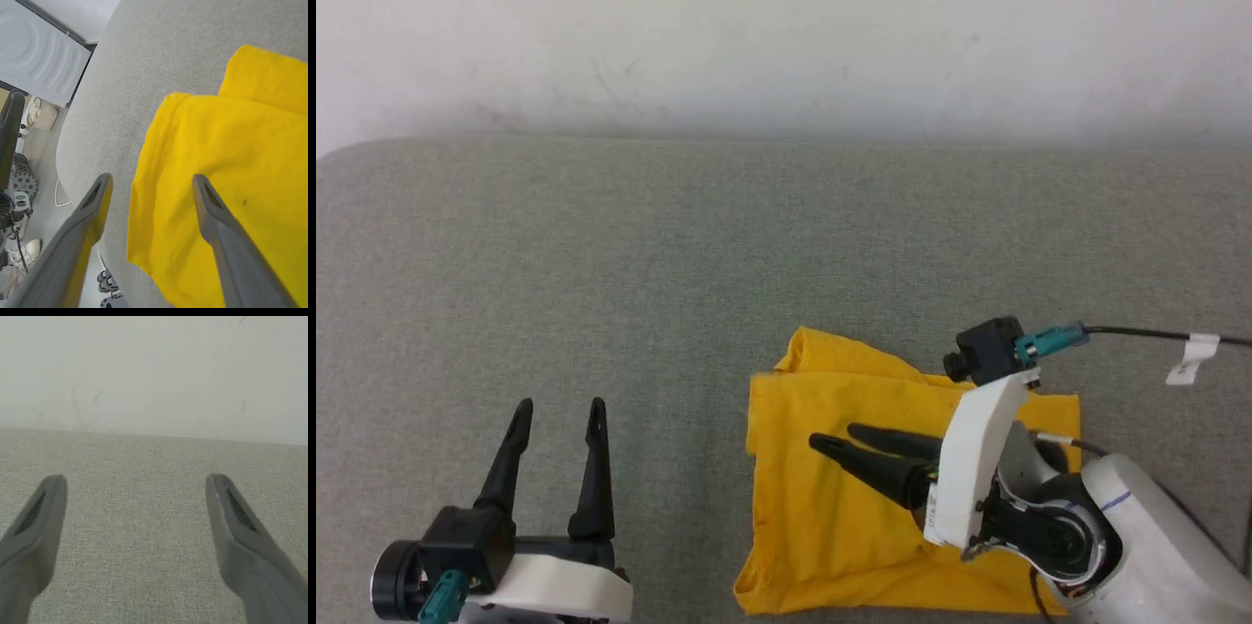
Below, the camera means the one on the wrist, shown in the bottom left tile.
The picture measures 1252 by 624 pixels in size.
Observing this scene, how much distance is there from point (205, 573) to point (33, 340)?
428 millimetres

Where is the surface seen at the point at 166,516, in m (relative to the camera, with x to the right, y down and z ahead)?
(0.010, 0.037, 0.295)

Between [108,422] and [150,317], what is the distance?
0.599 feet

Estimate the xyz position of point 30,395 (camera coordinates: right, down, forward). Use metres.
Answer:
(-0.197, -0.118, 0.566)

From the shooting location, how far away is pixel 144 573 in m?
0.246

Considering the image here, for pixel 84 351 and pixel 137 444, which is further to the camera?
pixel 84 351

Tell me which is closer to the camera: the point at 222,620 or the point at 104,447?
the point at 222,620

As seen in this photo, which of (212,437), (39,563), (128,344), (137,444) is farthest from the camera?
(212,437)

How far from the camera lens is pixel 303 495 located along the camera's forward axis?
1.103 ft

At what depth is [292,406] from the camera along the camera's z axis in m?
0.571

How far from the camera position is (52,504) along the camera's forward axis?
0.307 feet

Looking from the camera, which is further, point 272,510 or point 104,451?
point 104,451

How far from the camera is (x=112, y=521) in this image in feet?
0.944

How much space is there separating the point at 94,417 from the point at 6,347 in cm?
17.1

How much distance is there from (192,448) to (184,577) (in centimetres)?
19.6

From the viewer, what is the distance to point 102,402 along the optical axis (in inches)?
22.53

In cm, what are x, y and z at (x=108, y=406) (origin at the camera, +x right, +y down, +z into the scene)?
(-7.3, -10.2, 57.6)

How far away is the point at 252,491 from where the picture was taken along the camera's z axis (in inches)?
13.24

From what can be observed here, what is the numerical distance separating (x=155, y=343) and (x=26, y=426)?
256 mm

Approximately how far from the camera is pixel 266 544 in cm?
8.1

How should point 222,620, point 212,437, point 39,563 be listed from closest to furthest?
point 39,563 → point 222,620 → point 212,437

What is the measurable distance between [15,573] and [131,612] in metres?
0.160

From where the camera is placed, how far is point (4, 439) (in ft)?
1.359
